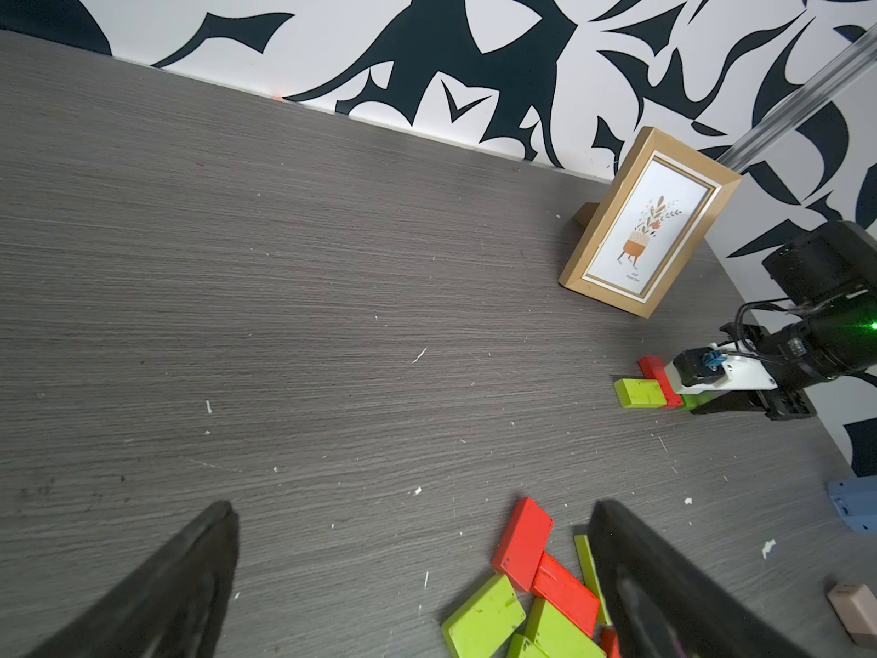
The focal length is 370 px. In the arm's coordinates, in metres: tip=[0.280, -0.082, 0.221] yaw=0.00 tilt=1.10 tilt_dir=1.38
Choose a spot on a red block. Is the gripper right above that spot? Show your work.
Red block: at (524, 542)
Going straight down, the gripper lands at: (304, 561)
Gap right in the picture ~ 0.173 m
Gap up in the picture ~ 0.014 m
Picture right, in the arm's axes = (cos(yaw), sin(yaw)) = (cos(0.00), sin(0.00)) = (1.000, 0.000)
Picture up, in the arm's axes = (-sin(yaw), cos(yaw)) = (0.000, 1.000)
Move = gap right * picture right + gap up * picture up = 0.173 * (1.000, 0.000) + 0.014 * (0.000, 1.000) = (0.173, 0.014) m
Target = tip + move = (0.280, -0.082) + (0.173, 0.014) = (0.453, -0.068) m
Distance to move = sqrt(0.173**2 + 0.014**2) = 0.174 m
Lined up (within 0.02 m)? 0.174 >= 0.02, so no
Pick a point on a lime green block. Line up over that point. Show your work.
Lime green block: at (491, 615)
Going straight down, the gripper lands at: (304, 561)
Gap right in the picture ~ 0.137 m
Gap up in the picture ~ -0.030 m
Picture right, in the arm's axes = (cos(yaw), sin(yaw)) = (cos(0.00), sin(0.00)) = (1.000, 0.000)
Picture up, in the arm's axes = (-sin(yaw), cos(yaw)) = (0.000, 1.000)
Move = gap right * picture right + gap up * picture up = 0.137 * (1.000, 0.000) + (-0.030) * (0.000, 1.000) = (0.137, -0.030) m
Target = tip + move = (0.280, -0.082) + (0.137, -0.030) = (0.417, -0.112) m
Distance to move = sqrt(0.137**2 + (-0.030)**2) = 0.140 m
Already lined up (within 0.02 m)? 0.140 >= 0.02, so no
